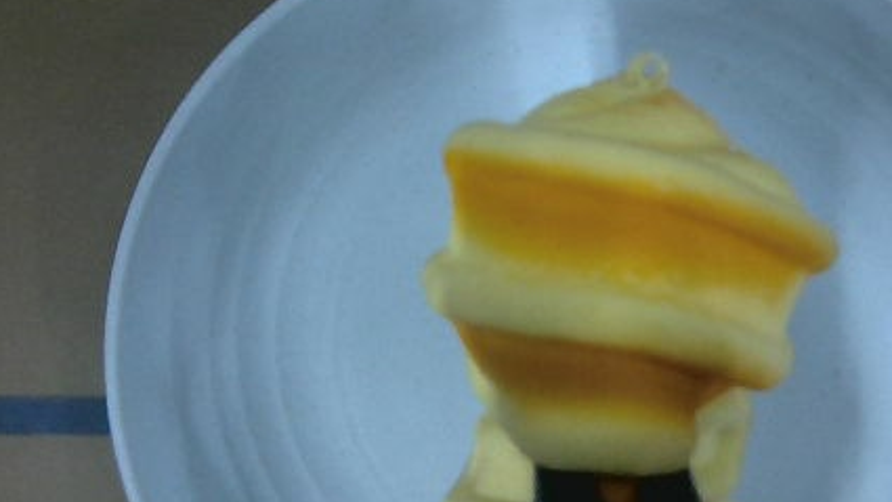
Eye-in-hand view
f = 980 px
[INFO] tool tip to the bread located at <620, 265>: 4.6 cm.
